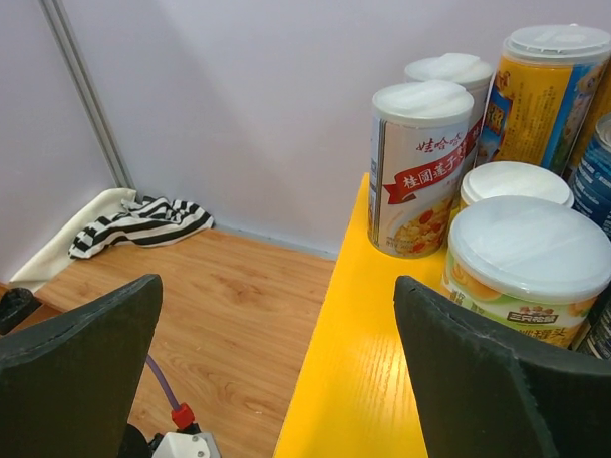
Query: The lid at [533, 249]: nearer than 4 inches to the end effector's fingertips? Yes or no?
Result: No
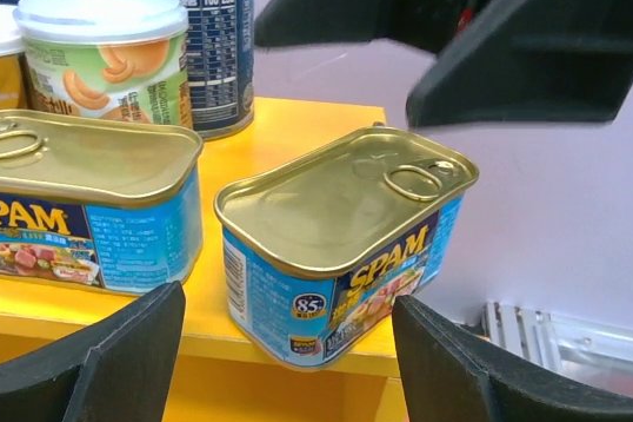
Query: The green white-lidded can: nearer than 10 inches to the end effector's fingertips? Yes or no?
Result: Yes
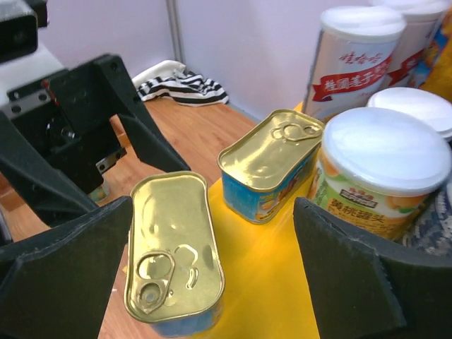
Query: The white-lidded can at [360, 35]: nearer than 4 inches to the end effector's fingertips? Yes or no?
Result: No
